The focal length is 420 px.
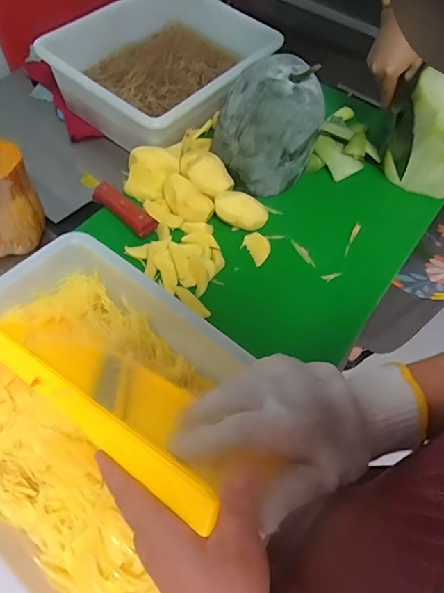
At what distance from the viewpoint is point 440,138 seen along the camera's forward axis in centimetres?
63.4

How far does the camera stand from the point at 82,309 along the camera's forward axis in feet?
1.647

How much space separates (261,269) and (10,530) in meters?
0.432

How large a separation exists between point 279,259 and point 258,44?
457mm

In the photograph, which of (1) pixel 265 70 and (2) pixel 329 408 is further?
(1) pixel 265 70

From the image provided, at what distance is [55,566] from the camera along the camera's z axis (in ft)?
1.146

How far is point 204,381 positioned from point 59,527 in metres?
0.202

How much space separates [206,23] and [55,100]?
334 millimetres

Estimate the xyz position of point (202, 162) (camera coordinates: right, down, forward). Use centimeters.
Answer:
(-3.0, -20.2, 63.1)

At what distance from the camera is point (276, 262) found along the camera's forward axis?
61.8cm

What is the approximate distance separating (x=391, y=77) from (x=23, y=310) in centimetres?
63.1

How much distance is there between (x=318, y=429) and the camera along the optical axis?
26.7cm

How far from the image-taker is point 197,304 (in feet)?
1.813

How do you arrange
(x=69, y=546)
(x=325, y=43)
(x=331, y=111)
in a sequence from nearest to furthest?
1. (x=69, y=546)
2. (x=331, y=111)
3. (x=325, y=43)

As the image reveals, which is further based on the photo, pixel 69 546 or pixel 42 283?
pixel 42 283

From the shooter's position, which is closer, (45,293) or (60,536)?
(60,536)

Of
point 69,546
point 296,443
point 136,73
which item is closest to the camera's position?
point 296,443

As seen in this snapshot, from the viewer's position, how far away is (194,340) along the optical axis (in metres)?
0.450

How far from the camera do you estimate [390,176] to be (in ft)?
2.415

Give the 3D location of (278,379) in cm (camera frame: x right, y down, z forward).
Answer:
(3.9, 5.8, 28.9)

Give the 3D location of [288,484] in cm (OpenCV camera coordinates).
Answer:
(4.1, 11.8, 25.9)

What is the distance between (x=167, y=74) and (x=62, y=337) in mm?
570

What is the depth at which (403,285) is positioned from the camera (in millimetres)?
1096
